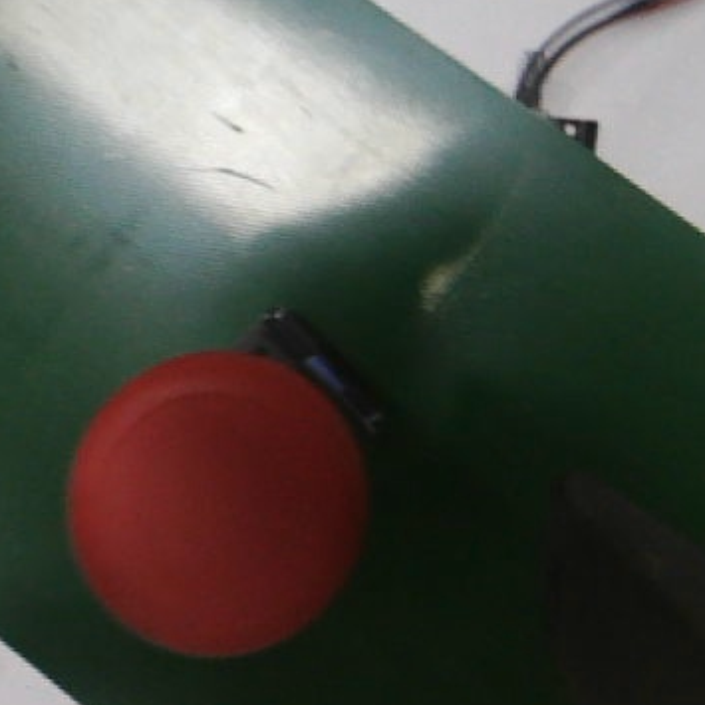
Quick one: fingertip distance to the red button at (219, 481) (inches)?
Estimated at 0.4 inches.

